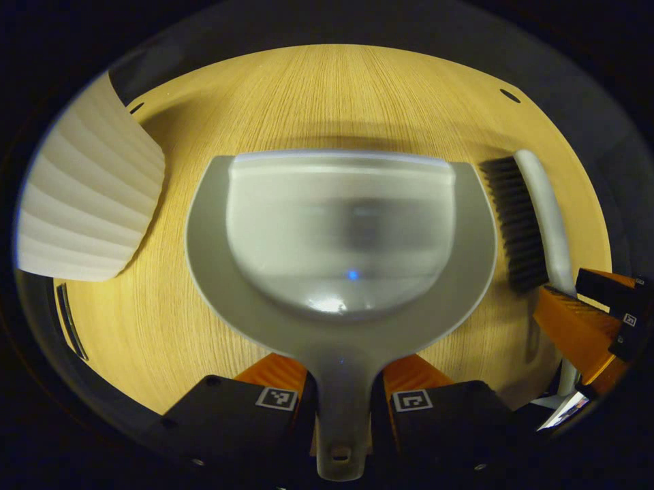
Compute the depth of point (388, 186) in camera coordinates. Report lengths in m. 0.140 m
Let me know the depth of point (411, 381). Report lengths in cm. 7.3 cm
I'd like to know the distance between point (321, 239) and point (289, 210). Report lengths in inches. 1.2 in
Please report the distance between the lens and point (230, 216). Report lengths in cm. 14.1 cm
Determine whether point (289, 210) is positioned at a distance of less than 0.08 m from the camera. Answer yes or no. no
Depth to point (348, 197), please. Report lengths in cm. 14.1 cm
